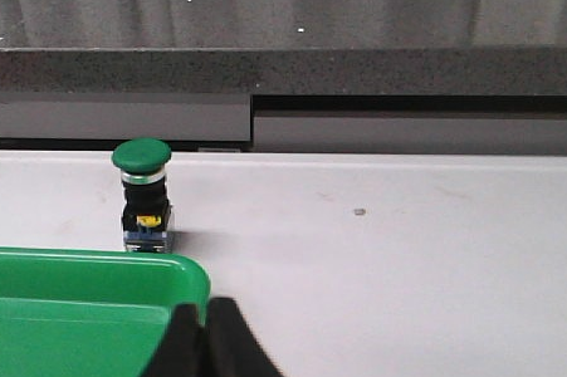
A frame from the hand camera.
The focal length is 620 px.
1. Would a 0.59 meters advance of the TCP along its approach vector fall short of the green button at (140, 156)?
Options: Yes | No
No
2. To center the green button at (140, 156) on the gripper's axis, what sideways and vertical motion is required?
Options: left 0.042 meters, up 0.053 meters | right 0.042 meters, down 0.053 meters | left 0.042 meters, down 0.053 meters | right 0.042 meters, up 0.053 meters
left 0.042 meters, down 0.053 meters
